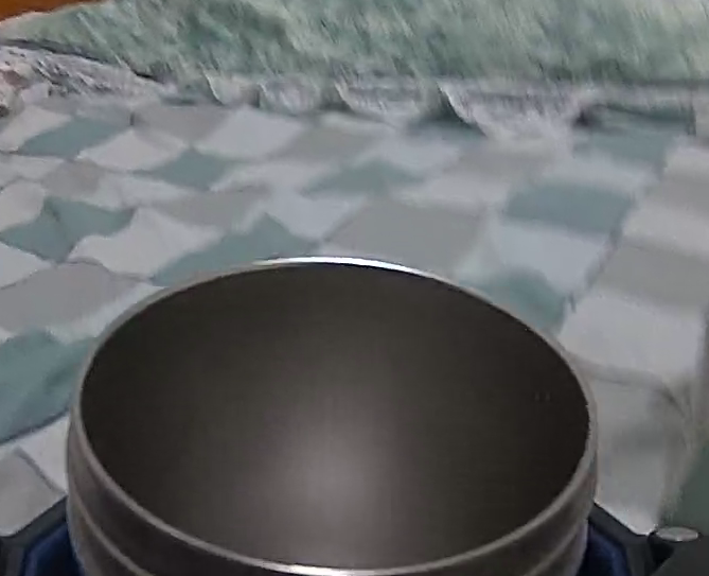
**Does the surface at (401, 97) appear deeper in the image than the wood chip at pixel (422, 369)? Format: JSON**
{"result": null}

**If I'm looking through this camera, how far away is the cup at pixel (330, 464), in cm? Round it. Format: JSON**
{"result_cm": 14}

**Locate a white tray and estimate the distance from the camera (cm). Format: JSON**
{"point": null, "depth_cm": null}

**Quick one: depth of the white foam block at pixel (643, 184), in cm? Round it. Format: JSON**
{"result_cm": null}

